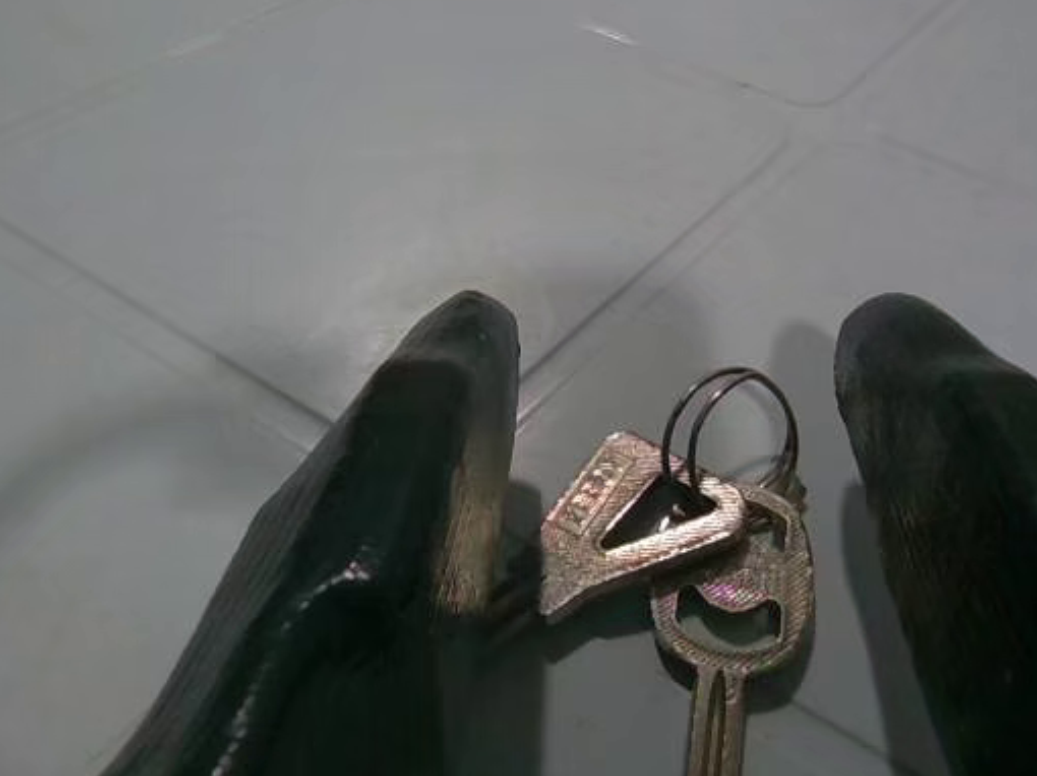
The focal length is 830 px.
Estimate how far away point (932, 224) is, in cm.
15.0
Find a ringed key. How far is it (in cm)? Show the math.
Position in the image: (757, 575)
Edges: (653, 597), (785, 661)
Size in pixels = sqrt((785 - 653)^2 + (661 - 597)^2) = 147 px
Physical size ≈ 1.6 cm
Distance from the camera = focal length * physical size / size in pixels = 830 * 1.6 / 147 = 9.0 cm
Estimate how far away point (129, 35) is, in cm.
17.0
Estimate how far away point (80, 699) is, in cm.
8.7
